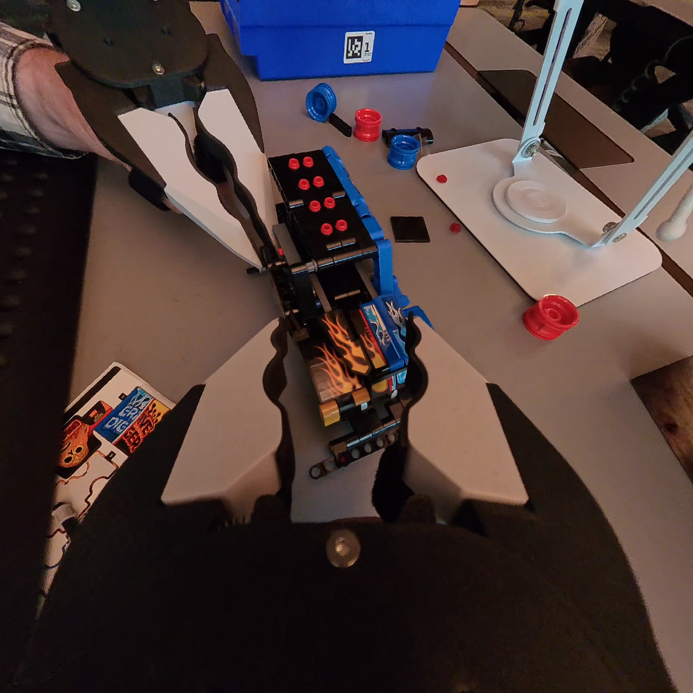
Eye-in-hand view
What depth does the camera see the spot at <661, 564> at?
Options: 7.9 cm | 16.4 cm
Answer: 16.4 cm
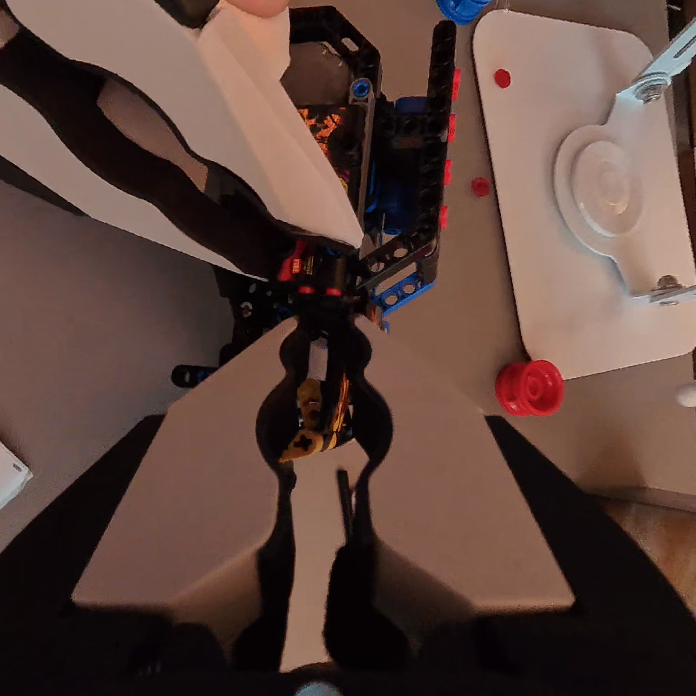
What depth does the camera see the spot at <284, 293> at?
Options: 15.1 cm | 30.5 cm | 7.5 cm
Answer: 15.1 cm
